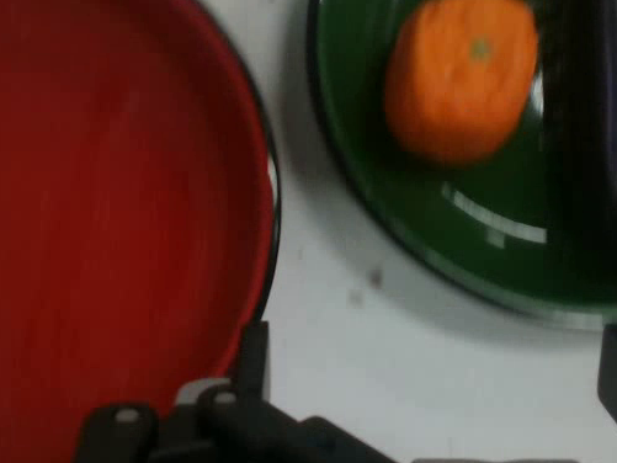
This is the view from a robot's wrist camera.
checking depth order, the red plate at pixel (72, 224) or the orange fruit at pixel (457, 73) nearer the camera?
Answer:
the orange fruit
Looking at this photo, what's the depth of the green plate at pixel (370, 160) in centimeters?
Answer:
31 cm
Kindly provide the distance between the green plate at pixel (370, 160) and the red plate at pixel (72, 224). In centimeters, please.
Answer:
13 cm
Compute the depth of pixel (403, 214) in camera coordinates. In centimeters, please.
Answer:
29 cm
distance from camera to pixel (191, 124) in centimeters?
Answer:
31 cm
